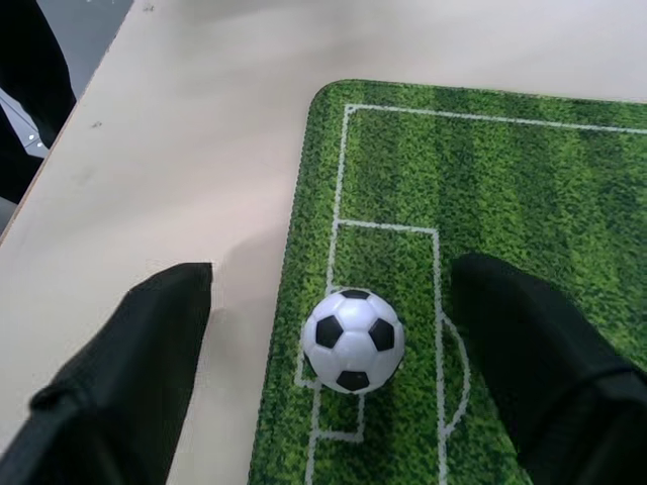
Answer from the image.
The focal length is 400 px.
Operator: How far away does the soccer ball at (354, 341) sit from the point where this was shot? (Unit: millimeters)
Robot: Its depth is about 83 mm.
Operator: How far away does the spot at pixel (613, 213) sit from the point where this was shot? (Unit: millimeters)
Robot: The spot at pixel (613, 213) sits about 119 mm away.
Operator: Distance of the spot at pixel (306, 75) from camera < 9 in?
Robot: Yes
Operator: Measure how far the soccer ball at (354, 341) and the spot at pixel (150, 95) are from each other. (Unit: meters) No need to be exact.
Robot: The distance is about 0.12 m.
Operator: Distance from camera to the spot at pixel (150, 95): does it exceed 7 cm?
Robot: Yes
